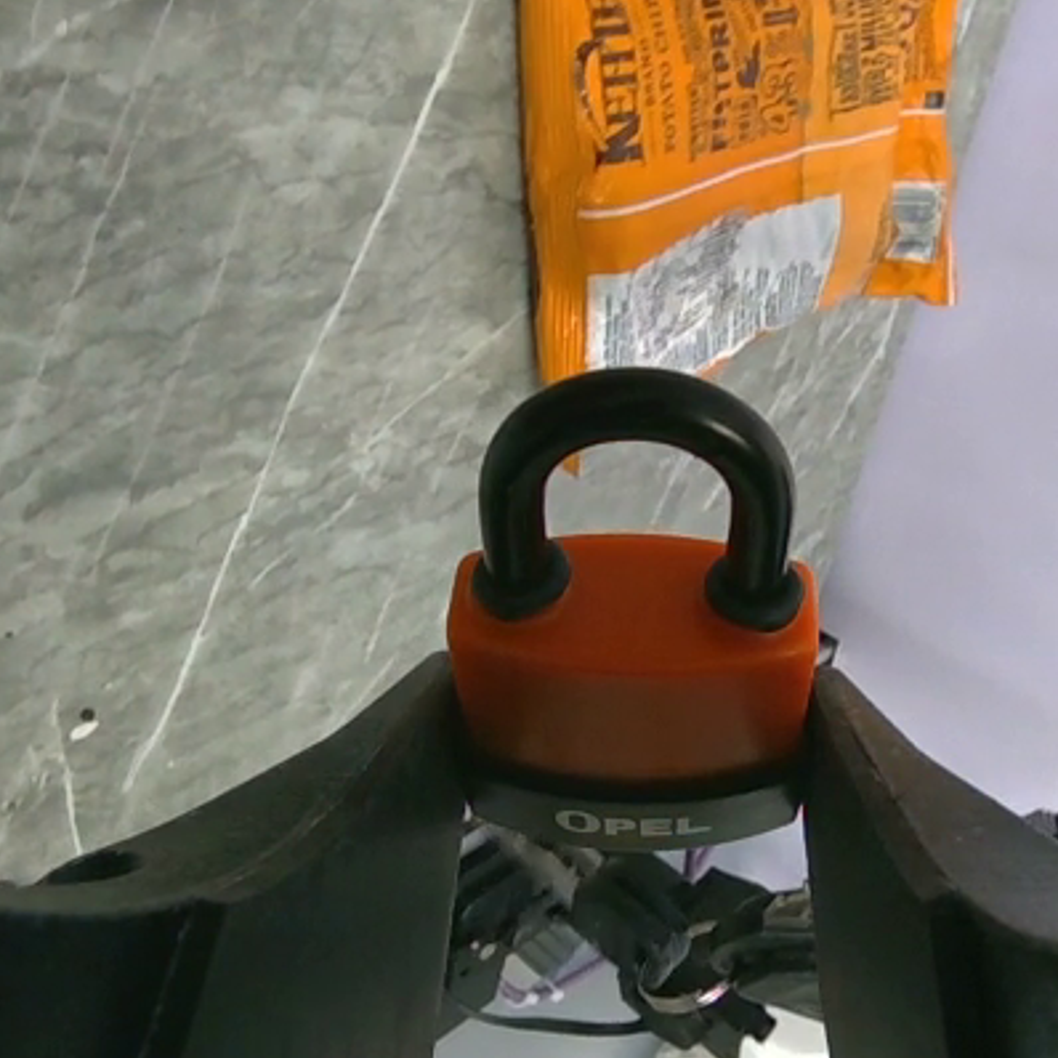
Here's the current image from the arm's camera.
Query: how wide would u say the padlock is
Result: 4.2 cm wide.
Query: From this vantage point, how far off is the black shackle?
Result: Roughly 10.1 cm from the viewpoint.
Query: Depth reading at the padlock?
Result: 11.5 cm, roughly.
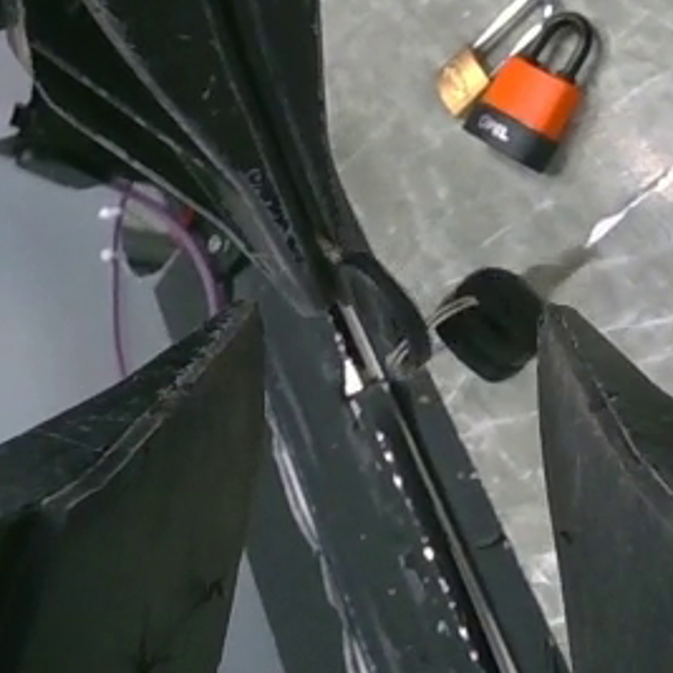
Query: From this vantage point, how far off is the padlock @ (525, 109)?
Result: Roughly 44.6 cm from the viewpoint.
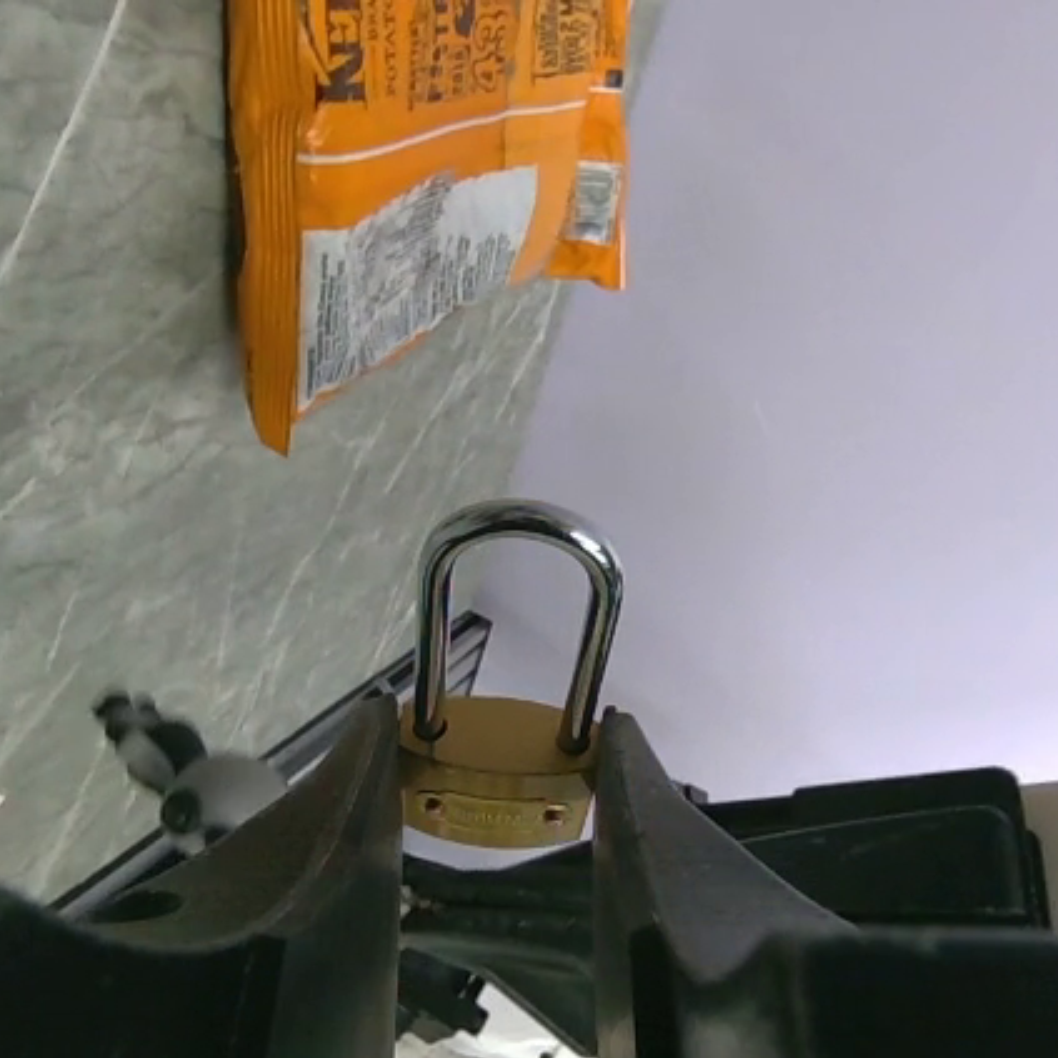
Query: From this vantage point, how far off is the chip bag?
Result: Roughly 33.9 cm from the viewpoint.
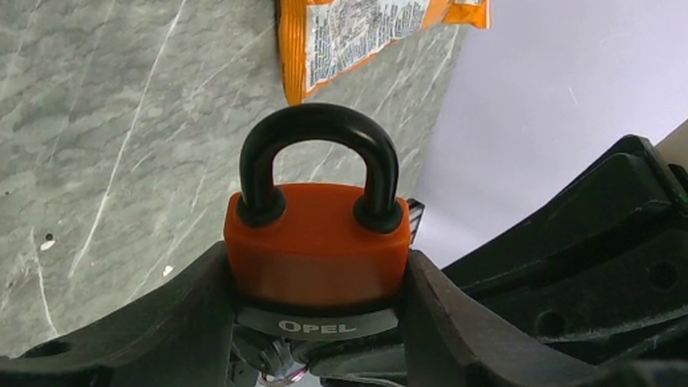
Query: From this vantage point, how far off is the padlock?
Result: Roughly 11.4 cm from the viewpoint.
